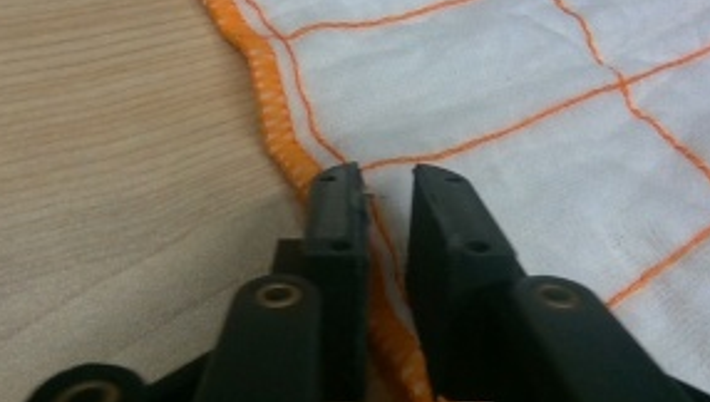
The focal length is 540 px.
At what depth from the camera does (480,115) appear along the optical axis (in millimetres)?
135

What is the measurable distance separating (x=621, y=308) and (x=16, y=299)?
12.1 centimetres

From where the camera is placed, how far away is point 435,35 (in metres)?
0.146

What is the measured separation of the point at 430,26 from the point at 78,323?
4.42 inches

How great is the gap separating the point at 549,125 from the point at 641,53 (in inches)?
1.79

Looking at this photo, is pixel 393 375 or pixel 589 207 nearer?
pixel 393 375

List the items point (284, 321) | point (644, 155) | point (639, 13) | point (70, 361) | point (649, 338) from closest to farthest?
1. point (284, 321)
2. point (70, 361)
3. point (649, 338)
4. point (644, 155)
5. point (639, 13)

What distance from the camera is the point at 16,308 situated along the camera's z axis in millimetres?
95

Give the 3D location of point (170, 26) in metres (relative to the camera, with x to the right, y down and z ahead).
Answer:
(-0.046, -0.044, 0.132)

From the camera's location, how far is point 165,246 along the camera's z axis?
106mm

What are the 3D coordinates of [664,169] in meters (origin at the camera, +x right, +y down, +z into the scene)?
(0.078, -0.008, 0.138)

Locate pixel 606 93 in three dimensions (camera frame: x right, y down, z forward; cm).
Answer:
(6.8, -2.9, 14.7)

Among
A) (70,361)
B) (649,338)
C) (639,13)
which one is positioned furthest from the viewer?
(639,13)

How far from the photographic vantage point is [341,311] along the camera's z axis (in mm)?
75

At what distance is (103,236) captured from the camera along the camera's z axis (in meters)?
0.104

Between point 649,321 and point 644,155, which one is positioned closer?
point 649,321

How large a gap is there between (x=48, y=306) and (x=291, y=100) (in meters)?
0.067

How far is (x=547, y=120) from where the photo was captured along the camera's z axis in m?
0.139

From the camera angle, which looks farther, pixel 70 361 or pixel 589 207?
pixel 589 207

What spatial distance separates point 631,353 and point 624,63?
0.389 ft

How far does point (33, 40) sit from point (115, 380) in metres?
0.098

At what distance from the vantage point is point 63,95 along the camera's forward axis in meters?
0.117

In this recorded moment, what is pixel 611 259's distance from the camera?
123 mm
